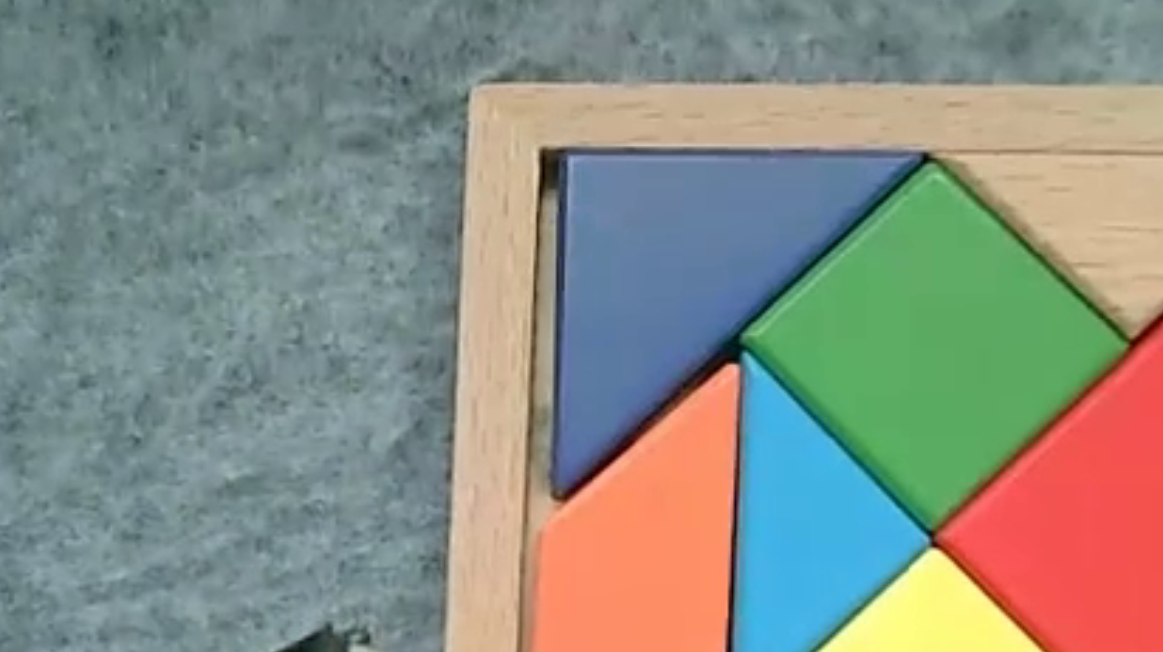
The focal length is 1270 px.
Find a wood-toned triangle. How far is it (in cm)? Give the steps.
Position in the image: (1130, 227)
Edge pixels: (1125, 328), (1127, 156)
Size in the image = √((1127 - 1125)² + (328 - 156)²) = 172 px
True size ≈ 2.3 cm
Depth = focal length × true size / size in the image = 1270 × 2.3 / 172 = 17.0 cm
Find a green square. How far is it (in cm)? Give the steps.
Position in the image: (930, 340)
Edge pixels: (839, 243), (1029, 437)
Size in the image = √((1029 - 839)² + (437 - 243)²) = 272 px
True size ≈ 3.4 cm
Depth = focal length × true size / size in the image = 1270 × 3.4 / 272 = 15.9 cm
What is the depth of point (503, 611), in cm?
17.0
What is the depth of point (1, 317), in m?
0.191
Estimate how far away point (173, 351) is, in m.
0.187
